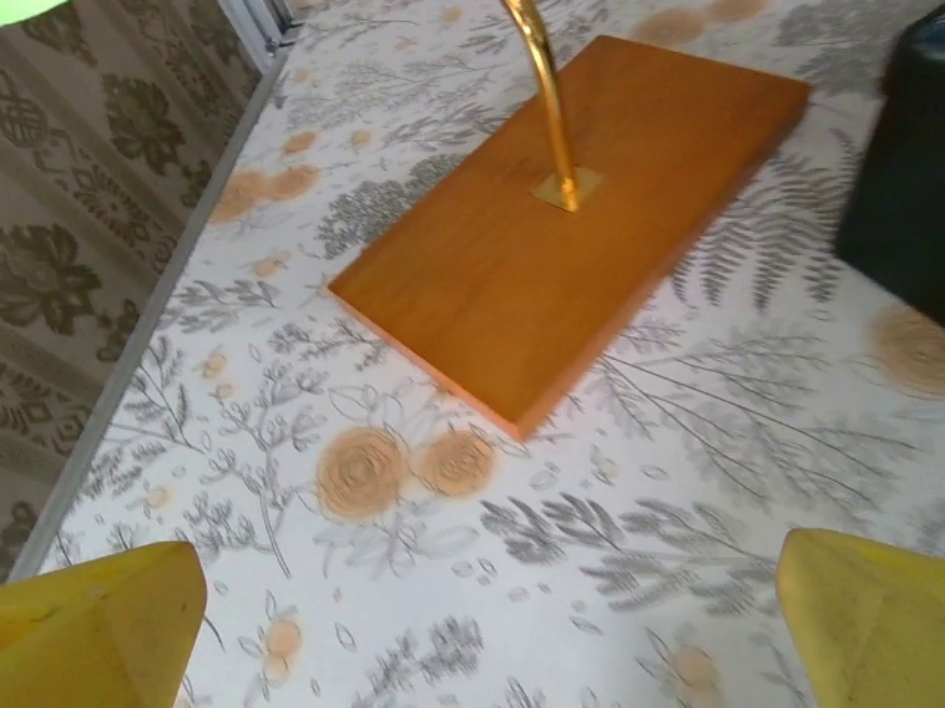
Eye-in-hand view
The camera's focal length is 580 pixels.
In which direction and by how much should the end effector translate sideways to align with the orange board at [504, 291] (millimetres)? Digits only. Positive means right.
9

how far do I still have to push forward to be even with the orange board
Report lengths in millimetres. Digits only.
160

